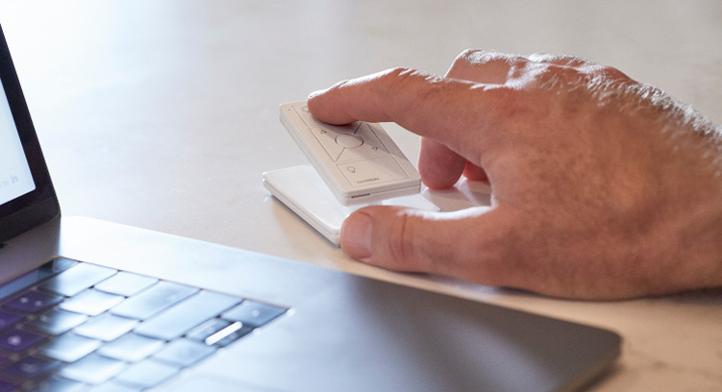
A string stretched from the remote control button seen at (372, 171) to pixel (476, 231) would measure 0.061m.
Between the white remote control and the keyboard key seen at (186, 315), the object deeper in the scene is the white remote control.
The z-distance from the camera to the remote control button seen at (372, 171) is 0.474m.
